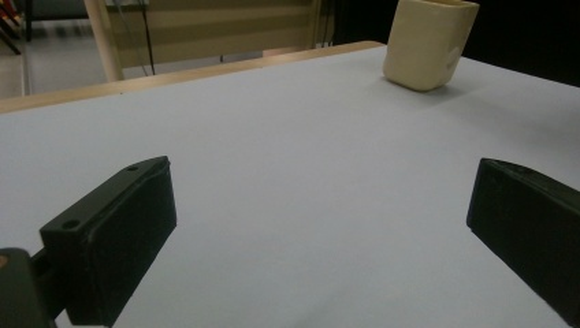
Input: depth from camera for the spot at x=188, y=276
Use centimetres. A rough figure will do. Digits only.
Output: 17
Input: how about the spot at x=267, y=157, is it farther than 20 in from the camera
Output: no
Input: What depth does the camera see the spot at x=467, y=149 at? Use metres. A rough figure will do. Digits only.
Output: 0.30
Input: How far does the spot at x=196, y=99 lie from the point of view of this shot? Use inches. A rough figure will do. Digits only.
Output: 14
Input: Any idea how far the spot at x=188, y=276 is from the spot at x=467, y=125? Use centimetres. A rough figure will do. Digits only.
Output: 34
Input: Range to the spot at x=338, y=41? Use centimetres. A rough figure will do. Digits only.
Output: 159
